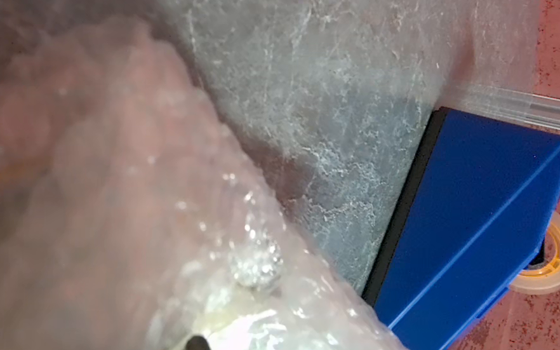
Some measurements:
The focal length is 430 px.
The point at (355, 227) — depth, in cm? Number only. 24.4
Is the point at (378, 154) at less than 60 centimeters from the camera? Yes
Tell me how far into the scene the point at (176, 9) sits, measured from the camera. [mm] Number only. 88
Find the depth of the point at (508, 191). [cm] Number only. 27.8
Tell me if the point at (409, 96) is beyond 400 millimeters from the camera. No
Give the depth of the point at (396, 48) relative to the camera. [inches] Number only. 8.4
